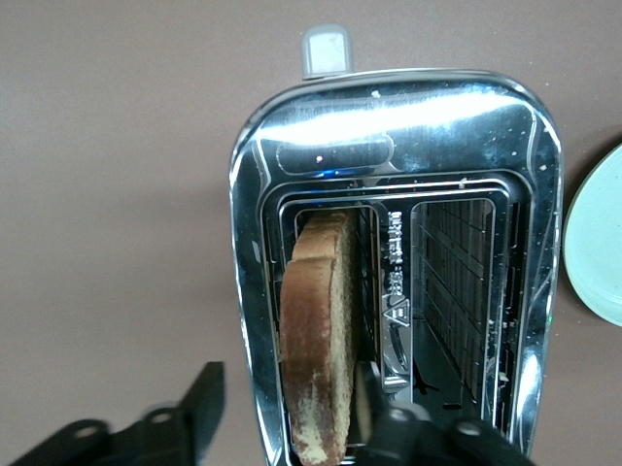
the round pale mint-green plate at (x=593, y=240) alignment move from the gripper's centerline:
11 inches to the right, then 2 inches up
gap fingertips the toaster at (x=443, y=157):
5 inches
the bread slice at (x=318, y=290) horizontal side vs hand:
Right
